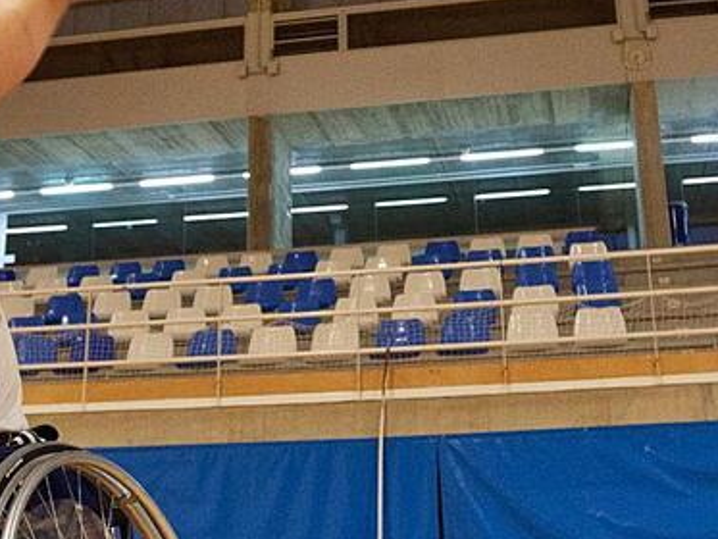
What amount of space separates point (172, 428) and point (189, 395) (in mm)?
287

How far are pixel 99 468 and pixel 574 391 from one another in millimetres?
6280

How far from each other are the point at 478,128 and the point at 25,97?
588 centimetres

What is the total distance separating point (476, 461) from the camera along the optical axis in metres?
7.35

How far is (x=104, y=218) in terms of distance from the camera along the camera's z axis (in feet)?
53.7

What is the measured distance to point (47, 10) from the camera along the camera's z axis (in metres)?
1.66

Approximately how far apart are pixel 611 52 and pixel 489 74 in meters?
1.43

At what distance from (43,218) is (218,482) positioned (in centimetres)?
994

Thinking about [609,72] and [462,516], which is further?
[609,72]

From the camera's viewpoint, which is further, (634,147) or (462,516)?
(634,147)

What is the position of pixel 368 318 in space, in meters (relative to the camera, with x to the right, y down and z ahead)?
(0.08, 0.40, 9.55)

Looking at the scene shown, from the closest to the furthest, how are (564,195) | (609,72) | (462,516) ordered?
(462,516) < (609,72) < (564,195)

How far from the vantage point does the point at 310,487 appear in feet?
24.7

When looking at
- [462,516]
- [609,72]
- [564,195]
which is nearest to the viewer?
[462,516]

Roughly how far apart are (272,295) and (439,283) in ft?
6.81

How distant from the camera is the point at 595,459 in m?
7.19

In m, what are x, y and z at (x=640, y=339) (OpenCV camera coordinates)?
(2.03, 0.49, 8.16)

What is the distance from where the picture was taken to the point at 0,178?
51.8ft

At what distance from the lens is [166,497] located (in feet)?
25.2

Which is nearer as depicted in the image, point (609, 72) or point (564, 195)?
point (609, 72)

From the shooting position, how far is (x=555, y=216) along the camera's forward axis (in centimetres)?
1534

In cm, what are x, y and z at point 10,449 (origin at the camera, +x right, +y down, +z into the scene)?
(-49, 25, 160)

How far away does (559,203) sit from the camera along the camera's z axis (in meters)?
15.3
